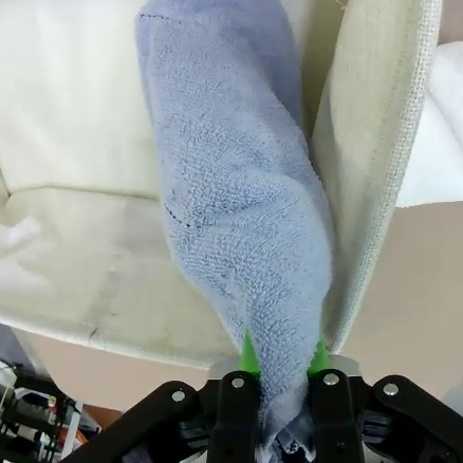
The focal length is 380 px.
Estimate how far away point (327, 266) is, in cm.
13.8
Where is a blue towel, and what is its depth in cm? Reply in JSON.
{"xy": [247, 226], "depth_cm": 13.4}
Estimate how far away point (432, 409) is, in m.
0.09
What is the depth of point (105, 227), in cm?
25.6
